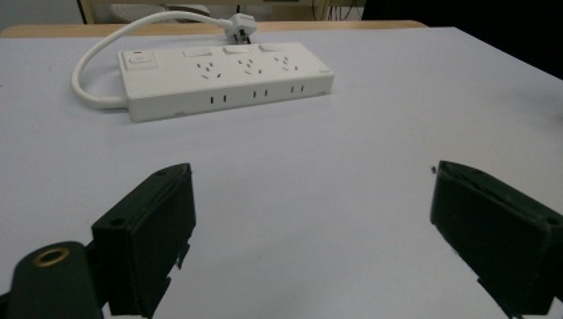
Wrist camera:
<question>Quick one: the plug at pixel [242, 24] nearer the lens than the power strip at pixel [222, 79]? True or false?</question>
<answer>False</answer>
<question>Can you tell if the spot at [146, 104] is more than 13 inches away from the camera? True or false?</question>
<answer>False</answer>
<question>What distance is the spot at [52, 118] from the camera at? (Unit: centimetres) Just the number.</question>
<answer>23.6</answer>
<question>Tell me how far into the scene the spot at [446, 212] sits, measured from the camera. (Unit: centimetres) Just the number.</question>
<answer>8.7</answer>
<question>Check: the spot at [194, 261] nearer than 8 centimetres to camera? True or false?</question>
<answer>False</answer>
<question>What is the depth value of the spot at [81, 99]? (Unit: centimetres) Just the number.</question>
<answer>24.7</answer>
